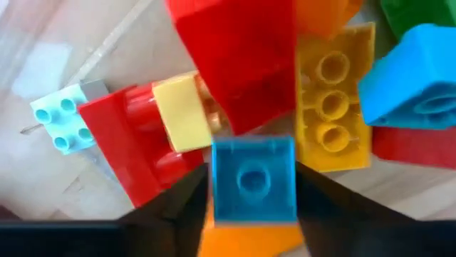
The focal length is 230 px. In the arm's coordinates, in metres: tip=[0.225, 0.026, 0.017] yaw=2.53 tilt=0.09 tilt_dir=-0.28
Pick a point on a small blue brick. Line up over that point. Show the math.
Small blue brick: at (253, 179)
Where the gripper would land: (251, 171)
Error right in the image: about 0.001 m
Error up in the image: about 0.009 m, after correcting for the viewing angle (in raw pixels, the point is below the landing spot)
Image right, in the arm's axes = (cos(yaw), sin(yaw)) = (cos(2.53), sin(2.53)) = (-0.819, 0.574)
Image up, in the arm's axes = (-sin(yaw), cos(yaw)) = (-0.574, -0.819)
Move = error right * image right + error up * image up = 0.001 * (-0.819, 0.574) + 0.009 * (-0.574, -0.819) = (-0.006, -0.007) m
Target = tip + move = (0.225, 0.026) + (-0.006, -0.007) = (0.219, 0.019) m
Distance to move = sqrt((-0.006)^2 + (-0.007)^2) = 0.009 m
Lined up before moving (within 0.02 m)? 0.009 < 0.02, so yes
